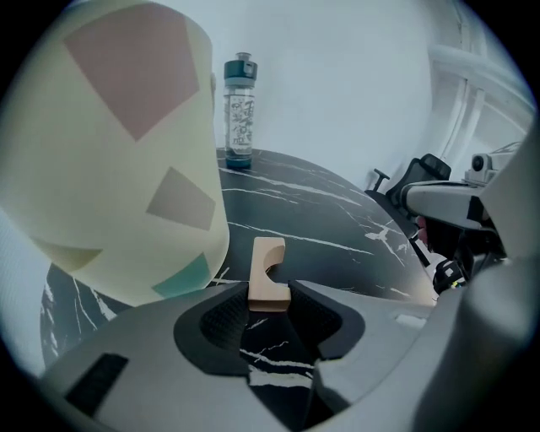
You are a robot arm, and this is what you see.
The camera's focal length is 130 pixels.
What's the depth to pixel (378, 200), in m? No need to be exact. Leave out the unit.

0.85

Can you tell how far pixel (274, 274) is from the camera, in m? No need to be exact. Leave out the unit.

0.13

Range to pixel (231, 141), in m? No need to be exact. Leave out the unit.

0.27

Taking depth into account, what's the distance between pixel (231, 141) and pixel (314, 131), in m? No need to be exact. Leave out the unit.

0.52

